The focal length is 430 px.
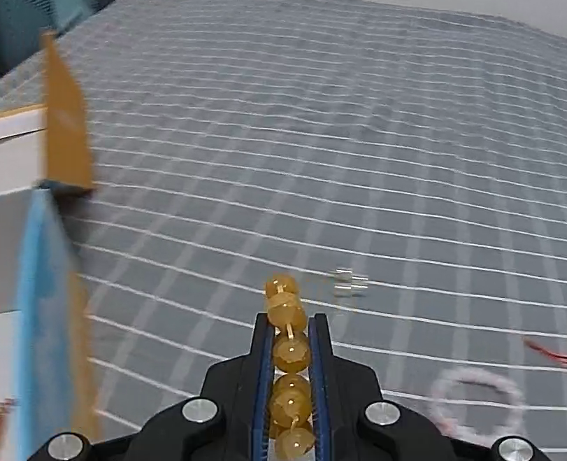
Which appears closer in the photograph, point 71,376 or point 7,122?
point 71,376

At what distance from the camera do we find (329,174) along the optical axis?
50.7 centimetres

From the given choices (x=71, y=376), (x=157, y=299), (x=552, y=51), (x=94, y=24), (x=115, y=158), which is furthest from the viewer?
(x=94, y=24)

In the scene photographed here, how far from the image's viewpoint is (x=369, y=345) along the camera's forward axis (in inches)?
12.47

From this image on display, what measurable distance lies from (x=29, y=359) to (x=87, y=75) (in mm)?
754

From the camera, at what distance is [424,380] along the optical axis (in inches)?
11.43

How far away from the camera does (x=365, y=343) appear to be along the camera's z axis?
1.047 ft

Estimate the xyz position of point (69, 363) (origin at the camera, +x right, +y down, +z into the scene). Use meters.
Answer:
(-0.137, 0.085, 0.243)

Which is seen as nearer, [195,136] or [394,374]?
[394,374]

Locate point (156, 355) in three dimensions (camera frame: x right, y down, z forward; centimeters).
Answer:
(-9.6, 9.5, 30.7)

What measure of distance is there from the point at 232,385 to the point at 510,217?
1.496 feet

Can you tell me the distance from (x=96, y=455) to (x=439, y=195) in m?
0.473

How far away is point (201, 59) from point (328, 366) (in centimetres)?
82.0

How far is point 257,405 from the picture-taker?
3.17 inches

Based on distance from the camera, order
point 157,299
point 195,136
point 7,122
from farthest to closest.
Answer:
point 195,136, point 7,122, point 157,299

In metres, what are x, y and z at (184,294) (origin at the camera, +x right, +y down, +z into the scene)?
(-0.083, 0.054, 0.354)

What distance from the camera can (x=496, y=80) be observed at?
2.426 feet

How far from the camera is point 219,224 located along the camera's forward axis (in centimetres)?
43.0

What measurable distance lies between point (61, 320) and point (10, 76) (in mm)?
810

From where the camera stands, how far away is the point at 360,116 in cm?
62.6

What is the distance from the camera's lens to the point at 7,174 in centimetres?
45.1

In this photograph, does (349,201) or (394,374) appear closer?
(394,374)

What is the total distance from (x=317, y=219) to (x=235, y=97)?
1.084 ft
